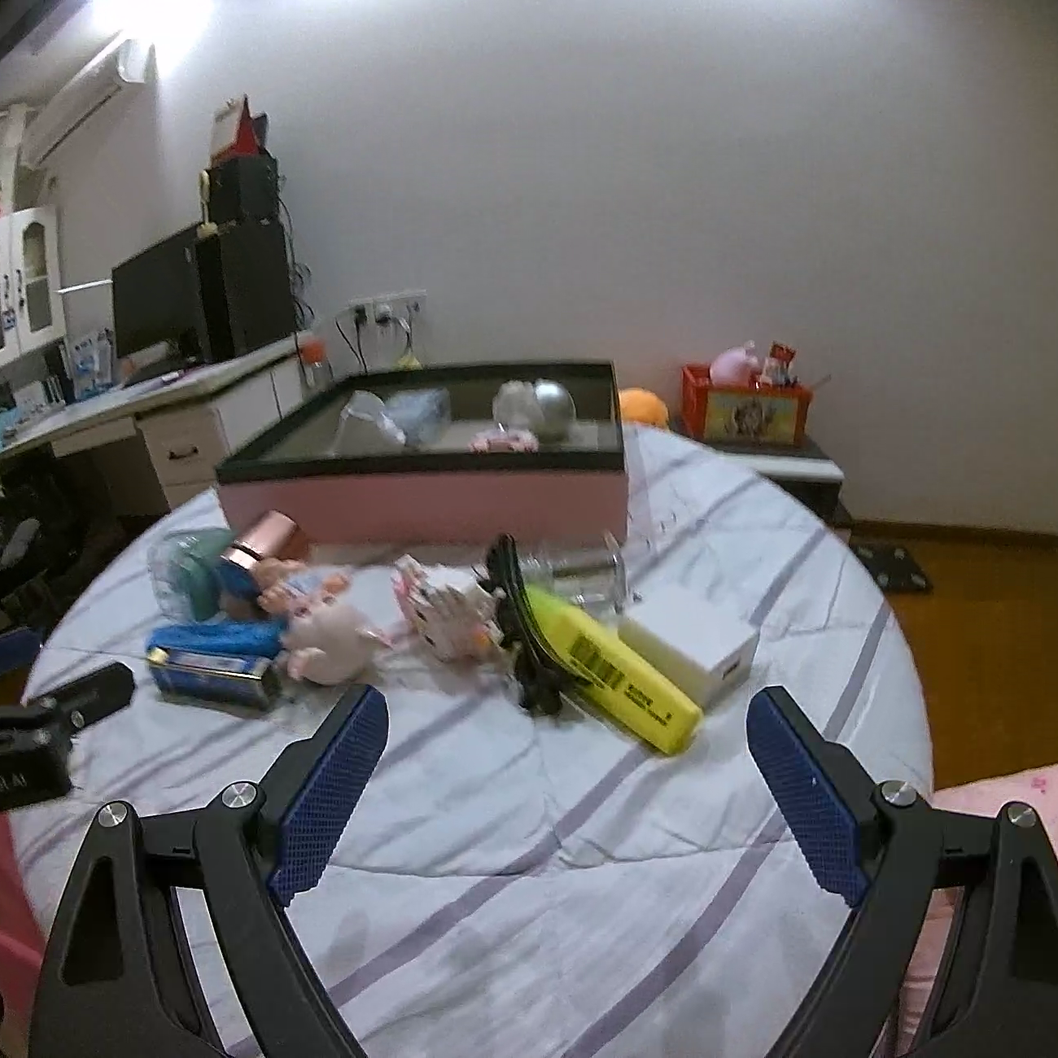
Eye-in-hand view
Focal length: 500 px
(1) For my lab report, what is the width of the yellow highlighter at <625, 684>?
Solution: 2.6 cm.
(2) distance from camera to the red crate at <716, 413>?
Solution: 119.4 cm.
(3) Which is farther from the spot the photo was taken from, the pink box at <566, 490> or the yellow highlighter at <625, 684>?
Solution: The pink box.
